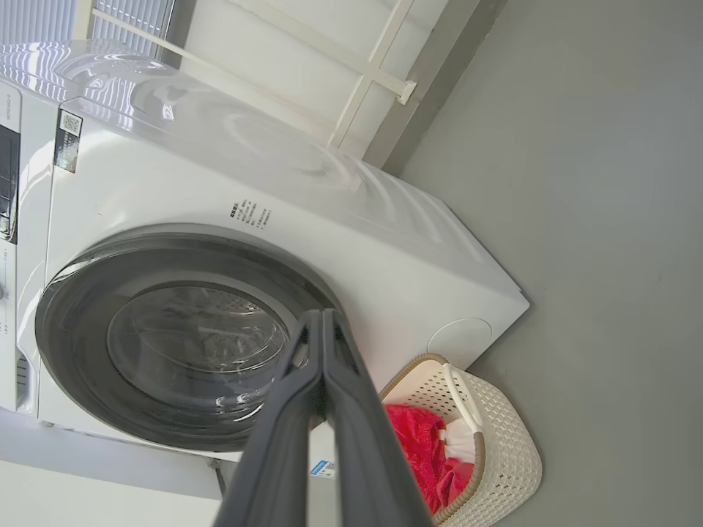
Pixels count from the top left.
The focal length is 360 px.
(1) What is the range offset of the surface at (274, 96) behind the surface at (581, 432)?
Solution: The surface at (274, 96) sits 25.6 in further back.
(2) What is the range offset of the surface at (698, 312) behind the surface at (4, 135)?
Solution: The surface at (698, 312) sits 2.1 in further back.
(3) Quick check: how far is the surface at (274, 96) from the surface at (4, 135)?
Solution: Straight line: 34.4 in.
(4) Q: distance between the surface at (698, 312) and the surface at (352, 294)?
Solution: Straight line: 14.7 in.
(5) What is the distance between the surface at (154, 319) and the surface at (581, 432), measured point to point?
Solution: Roughly 23.0 in.
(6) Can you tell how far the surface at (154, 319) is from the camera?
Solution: Estimated at 19.7 in.
